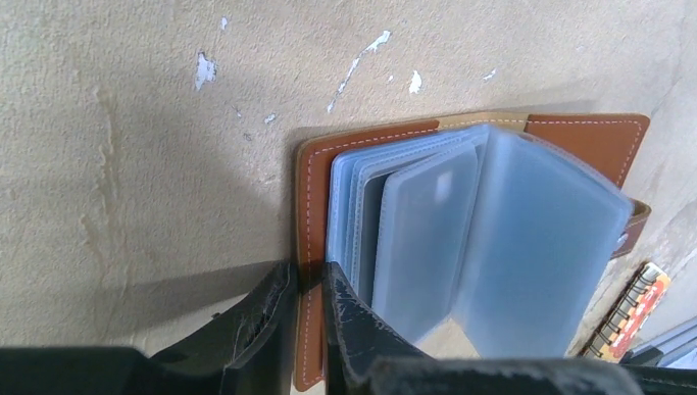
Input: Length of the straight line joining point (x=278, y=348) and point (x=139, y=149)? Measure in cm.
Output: approx. 5.9 cm
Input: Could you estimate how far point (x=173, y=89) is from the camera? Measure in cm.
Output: approx. 10.5 cm
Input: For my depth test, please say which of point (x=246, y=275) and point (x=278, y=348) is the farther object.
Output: point (x=246, y=275)
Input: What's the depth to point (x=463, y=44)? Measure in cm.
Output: approx. 15.3 cm
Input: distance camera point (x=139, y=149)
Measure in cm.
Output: approx. 10.7 cm
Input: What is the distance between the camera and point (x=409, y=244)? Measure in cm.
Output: approx. 16.2 cm
